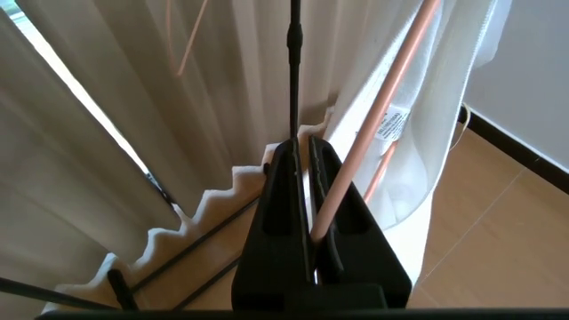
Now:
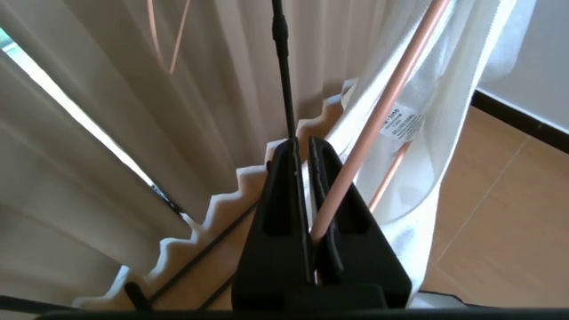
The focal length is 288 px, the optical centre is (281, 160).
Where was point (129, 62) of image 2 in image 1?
[139, 50]
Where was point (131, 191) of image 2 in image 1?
[125, 178]
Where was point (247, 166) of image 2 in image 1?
[244, 165]
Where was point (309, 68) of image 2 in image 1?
[317, 75]
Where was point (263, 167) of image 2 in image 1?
[260, 168]
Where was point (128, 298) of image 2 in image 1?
[110, 286]
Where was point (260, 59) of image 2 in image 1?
[270, 61]
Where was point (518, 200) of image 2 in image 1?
[508, 230]
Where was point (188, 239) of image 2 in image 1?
[177, 231]
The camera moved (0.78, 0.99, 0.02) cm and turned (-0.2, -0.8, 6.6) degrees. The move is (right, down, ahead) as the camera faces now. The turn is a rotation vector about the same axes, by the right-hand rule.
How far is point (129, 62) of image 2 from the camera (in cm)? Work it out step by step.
Same point in image 1: (139, 50)
Lens distortion: small
Corrected for the turn = (139, 50) rotated by (0.2, 0.8, -6.6) degrees = (132, 66)
Disparity in y = 66 − 62 = 4 px, too small to triangulate
Depth by eye ≈ 64.4 cm
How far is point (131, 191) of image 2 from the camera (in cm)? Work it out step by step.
Same point in image 1: (125, 178)
Lens distortion: small
Corrected for the turn = (125, 178) rotated by (0.2, 0.8, -6.6) degrees = (133, 194)
Disparity in y = 194 − 191 = 3 px, too small to triangulate
Depth by eye ≈ 84.3 cm
